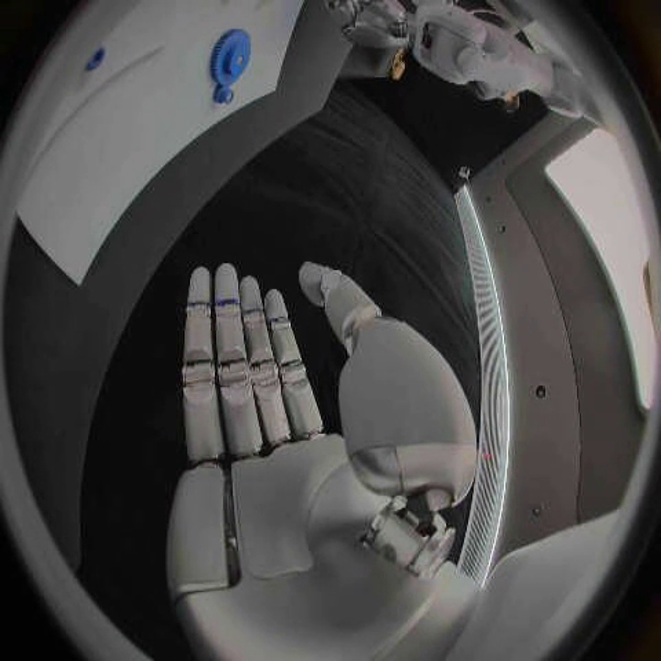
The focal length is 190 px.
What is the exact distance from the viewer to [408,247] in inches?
45.83

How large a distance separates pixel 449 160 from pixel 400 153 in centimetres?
121.2

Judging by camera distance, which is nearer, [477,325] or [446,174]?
[477,325]

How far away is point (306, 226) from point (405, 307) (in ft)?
2.092

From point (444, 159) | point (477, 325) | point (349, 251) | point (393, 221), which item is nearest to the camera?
point (349, 251)

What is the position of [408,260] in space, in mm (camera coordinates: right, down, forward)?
(548, -354, 1123)

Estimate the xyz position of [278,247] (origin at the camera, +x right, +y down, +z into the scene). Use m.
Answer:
(-0.186, -0.264, 0.719)

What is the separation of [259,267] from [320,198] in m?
0.477

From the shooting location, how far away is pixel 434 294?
119.1 centimetres

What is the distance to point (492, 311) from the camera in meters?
1.422

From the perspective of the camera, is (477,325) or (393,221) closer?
(393,221)

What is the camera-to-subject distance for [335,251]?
2.791 ft

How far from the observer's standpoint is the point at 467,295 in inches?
60.46

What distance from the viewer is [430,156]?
6.983 ft

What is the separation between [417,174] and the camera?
1704mm

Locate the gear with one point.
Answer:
(232,57)

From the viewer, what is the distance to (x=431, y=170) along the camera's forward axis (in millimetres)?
2068

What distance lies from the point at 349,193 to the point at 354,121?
1.000m
